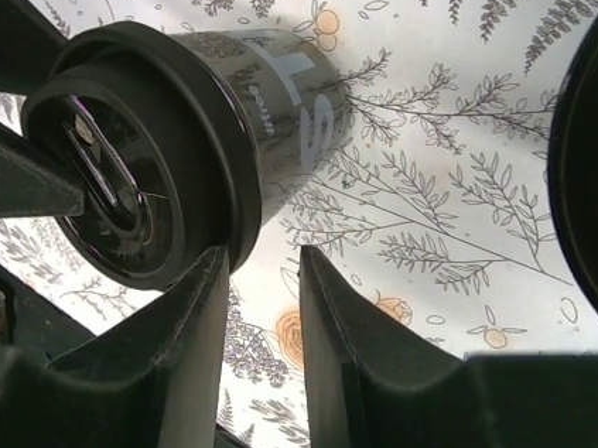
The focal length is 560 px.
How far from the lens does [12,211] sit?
16.7 cm

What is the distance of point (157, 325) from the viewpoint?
0.298 feet

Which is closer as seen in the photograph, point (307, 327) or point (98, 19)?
point (307, 327)

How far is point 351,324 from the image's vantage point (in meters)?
0.09

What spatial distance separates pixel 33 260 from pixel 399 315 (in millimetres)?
292

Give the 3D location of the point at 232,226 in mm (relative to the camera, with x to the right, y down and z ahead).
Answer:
(-19, 1, 155)

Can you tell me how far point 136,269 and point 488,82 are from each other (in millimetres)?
139

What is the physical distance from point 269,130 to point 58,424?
0.428 ft

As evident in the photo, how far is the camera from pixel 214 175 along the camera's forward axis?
5.84 inches

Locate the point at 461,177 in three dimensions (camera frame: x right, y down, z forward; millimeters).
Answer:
(64, -19, 221)

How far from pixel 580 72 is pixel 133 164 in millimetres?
109

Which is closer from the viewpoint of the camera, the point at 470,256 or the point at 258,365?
the point at 470,256

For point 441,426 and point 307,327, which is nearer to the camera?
point 441,426

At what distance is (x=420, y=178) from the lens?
230mm

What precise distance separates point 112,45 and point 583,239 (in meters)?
0.12

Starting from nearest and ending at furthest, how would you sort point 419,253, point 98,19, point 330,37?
point 330,37 → point 419,253 → point 98,19

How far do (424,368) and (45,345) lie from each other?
457mm

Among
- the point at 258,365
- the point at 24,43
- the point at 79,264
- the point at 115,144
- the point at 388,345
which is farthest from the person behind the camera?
the point at 79,264

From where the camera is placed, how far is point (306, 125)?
18.7 cm

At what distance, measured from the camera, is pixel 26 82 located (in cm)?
20.0

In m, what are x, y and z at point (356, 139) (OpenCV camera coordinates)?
(0.024, -0.036, 0.237)

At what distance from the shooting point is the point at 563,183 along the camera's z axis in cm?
9.0

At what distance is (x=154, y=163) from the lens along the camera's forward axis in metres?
0.14
